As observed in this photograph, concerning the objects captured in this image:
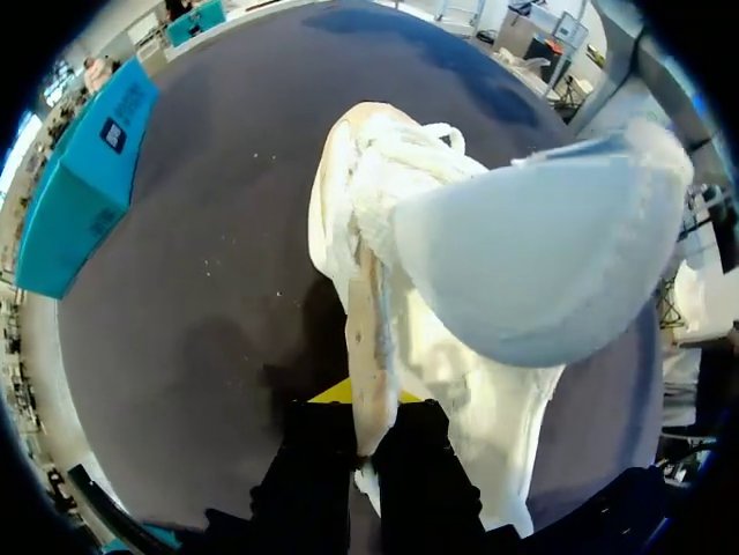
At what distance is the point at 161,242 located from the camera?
18.1 centimetres

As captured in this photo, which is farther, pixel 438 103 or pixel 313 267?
pixel 438 103

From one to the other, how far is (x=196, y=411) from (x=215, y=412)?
0.87 inches

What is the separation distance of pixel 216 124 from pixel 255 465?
367 millimetres

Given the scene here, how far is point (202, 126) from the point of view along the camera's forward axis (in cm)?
21.2

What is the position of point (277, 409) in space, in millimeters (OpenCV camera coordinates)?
(-67, 95, 157)

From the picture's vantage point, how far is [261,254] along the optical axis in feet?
0.59

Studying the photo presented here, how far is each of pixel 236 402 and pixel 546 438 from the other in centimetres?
28.2

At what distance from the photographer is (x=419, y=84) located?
0.745 feet

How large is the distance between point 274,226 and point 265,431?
165 mm

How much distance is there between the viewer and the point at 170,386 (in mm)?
155

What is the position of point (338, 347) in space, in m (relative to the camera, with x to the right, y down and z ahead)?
(-0.020, 0.045, 0.168)

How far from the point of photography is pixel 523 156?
208mm

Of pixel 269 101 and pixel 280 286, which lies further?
pixel 269 101

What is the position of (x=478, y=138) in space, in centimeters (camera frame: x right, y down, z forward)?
(12.0, -15.7, 21.0)

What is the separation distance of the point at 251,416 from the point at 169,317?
11.7 cm

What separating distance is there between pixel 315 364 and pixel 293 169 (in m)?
0.17

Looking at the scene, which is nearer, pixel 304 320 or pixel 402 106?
pixel 304 320

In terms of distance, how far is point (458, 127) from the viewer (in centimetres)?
21.2

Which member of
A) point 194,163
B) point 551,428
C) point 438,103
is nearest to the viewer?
point 551,428

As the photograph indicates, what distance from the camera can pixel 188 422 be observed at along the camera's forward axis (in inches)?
5.87

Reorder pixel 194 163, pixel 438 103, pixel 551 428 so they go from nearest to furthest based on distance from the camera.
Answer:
pixel 551 428 < pixel 194 163 < pixel 438 103

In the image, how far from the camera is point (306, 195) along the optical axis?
0.19 m
